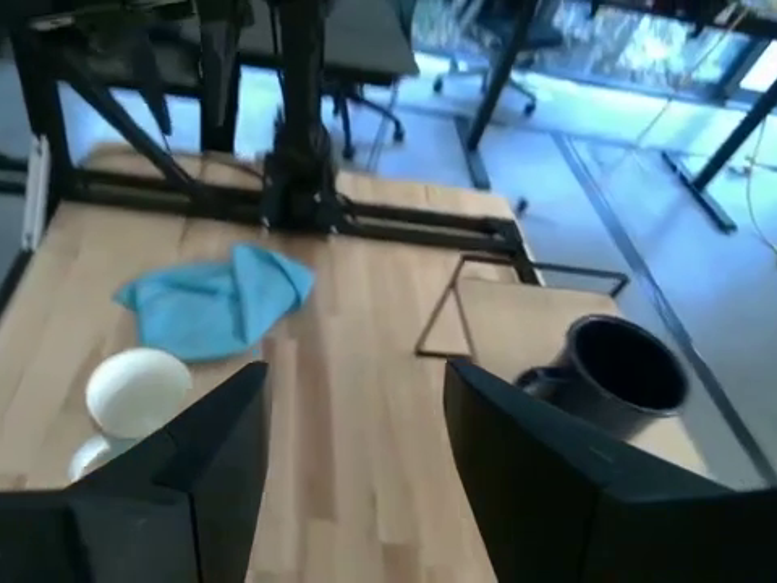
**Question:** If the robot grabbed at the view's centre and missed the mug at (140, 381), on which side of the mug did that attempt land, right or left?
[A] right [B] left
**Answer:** A

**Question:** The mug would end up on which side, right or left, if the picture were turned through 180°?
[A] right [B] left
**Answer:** A

